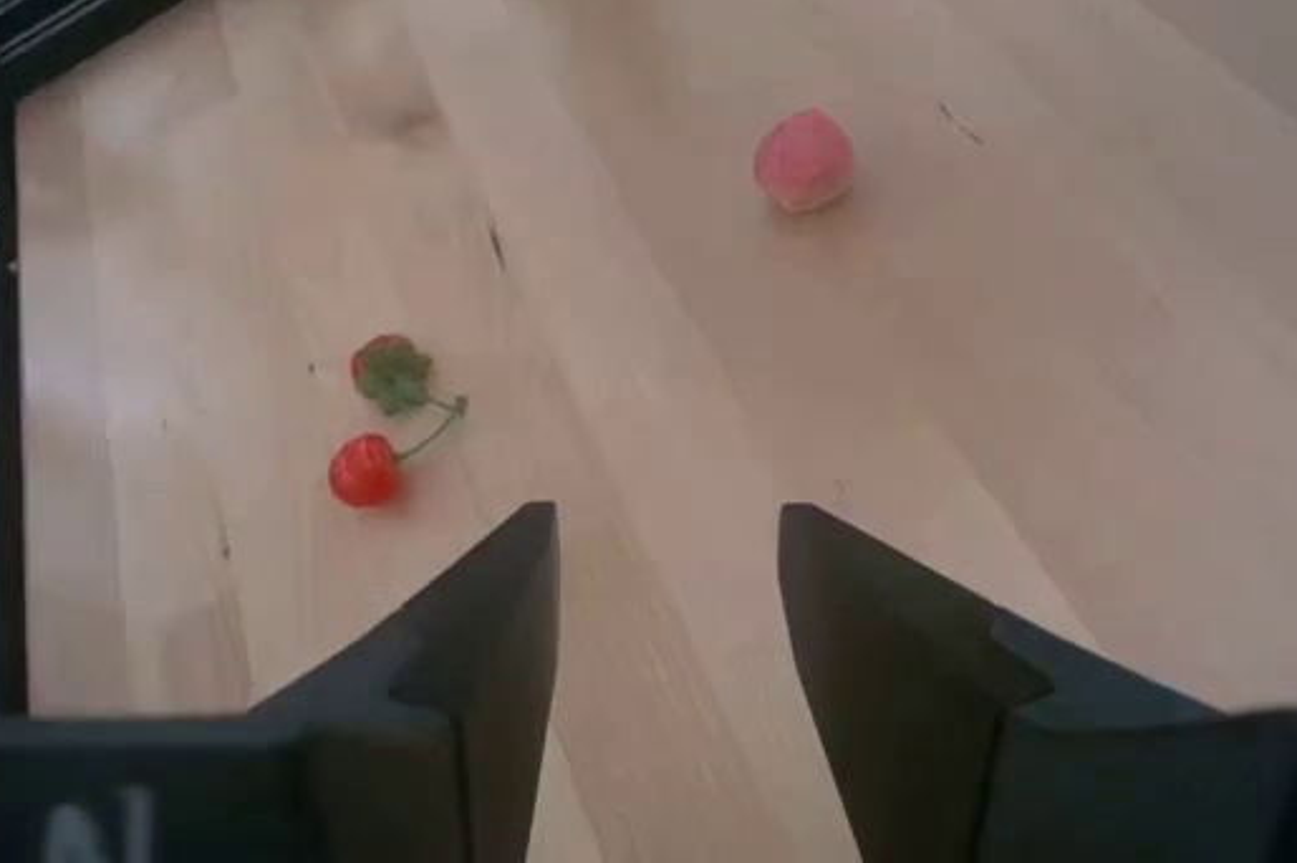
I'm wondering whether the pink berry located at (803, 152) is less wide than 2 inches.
Yes.

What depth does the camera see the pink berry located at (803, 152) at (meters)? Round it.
0.27 meters.

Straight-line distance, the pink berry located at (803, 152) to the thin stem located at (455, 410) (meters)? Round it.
0.15 meters.

